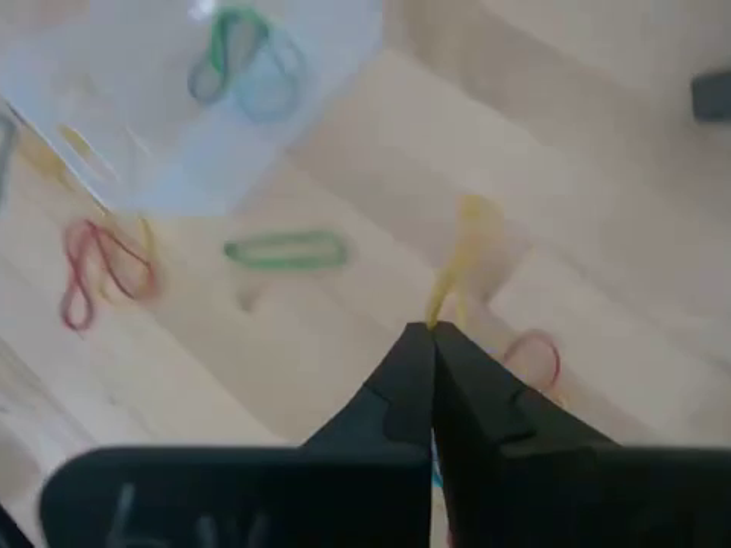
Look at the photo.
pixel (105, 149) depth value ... 0.358m
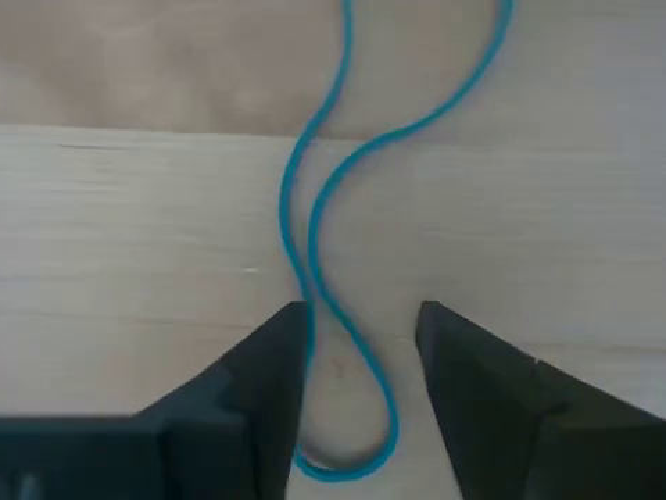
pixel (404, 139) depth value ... 0.098m
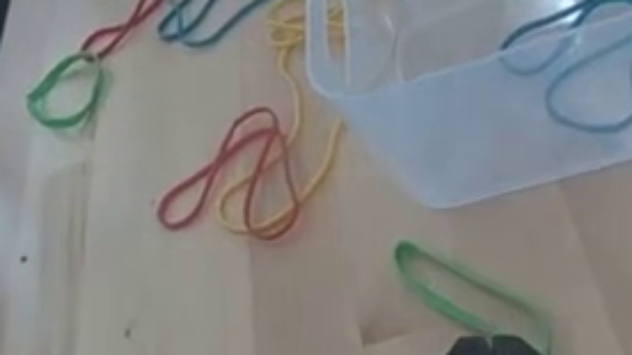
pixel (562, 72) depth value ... 0.246m
